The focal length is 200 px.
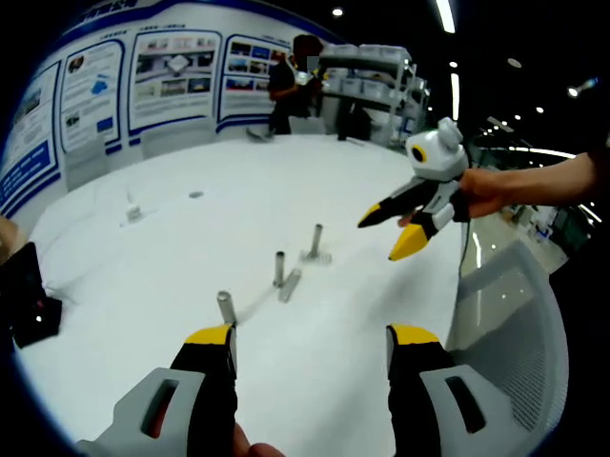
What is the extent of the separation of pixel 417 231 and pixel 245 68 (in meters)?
2.540

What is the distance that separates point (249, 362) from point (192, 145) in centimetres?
106.5

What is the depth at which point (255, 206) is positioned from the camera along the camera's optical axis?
1.450 feet

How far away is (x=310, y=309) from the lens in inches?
9.83

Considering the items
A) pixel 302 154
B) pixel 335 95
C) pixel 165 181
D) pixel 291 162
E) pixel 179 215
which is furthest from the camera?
pixel 335 95

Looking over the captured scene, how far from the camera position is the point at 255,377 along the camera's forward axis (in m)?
0.167

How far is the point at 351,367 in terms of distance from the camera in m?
0.188

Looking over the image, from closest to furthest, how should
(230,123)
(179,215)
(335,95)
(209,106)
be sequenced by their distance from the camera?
1. (179,215)
2. (209,106)
3. (230,123)
4. (335,95)

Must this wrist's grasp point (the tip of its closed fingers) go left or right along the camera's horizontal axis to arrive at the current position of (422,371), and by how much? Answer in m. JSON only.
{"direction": "right", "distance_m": 0.041}

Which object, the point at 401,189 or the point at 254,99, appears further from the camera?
the point at 254,99

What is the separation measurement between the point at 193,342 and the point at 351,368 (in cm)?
18.4

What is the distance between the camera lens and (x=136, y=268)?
0.240 metres

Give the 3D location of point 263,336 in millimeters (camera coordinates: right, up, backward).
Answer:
(-52, -119, -209)

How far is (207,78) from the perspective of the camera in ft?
4.717

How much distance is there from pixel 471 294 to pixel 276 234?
399mm

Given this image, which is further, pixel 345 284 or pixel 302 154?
pixel 302 154

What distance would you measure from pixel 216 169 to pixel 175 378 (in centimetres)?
67.1

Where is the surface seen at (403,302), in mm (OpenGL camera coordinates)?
(147, -106, -275)

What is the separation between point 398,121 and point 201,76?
3034mm

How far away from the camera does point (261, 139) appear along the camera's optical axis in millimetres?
1089

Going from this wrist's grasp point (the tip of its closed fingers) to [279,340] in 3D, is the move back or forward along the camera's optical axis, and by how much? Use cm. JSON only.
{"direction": "forward", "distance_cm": 9.3}

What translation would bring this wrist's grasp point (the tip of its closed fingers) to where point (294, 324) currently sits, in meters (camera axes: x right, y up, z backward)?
(-0.020, -0.052, -0.114)

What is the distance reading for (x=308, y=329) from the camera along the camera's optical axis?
226mm

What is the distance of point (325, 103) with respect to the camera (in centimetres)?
281.4

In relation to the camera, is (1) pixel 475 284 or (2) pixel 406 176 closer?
(1) pixel 475 284

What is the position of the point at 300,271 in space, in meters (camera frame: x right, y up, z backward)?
(-0.011, -0.058, -0.301)

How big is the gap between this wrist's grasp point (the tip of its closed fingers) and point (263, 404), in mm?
123
